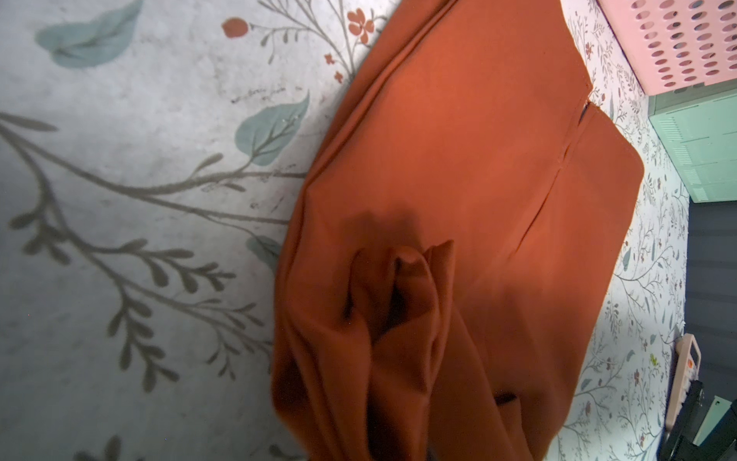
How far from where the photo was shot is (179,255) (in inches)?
2.94

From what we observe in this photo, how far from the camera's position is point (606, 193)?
24.1 centimetres

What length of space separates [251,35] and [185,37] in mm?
19

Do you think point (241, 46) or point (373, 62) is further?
point (373, 62)

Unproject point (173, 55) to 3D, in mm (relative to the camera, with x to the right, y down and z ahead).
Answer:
(-56, -47, 74)

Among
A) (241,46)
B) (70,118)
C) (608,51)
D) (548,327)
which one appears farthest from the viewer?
(608,51)

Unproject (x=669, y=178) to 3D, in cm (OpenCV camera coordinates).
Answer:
(46.4, -7.4, 40.2)

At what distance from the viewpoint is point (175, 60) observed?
74mm

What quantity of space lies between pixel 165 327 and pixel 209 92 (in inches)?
2.59

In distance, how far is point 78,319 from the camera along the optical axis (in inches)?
2.51

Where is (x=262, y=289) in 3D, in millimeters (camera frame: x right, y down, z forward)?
(-36, 18, 87)

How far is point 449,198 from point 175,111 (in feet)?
0.365

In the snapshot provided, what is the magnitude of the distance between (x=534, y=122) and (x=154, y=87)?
7.96 inches

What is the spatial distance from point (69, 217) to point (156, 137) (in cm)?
2.7

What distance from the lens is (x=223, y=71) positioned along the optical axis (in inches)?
3.18

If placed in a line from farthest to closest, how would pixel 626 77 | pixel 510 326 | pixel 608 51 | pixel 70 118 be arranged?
pixel 626 77 → pixel 608 51 → pixel 510 326 → pixel 70 118

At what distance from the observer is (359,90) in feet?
0.340

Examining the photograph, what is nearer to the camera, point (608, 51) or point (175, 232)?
point (175, 232)

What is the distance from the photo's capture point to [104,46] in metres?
0.066

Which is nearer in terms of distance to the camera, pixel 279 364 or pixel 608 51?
pixel 279 364

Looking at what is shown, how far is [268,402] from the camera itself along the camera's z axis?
0.088m

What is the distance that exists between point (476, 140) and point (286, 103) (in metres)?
0.100

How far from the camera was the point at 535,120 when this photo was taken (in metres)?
0.176
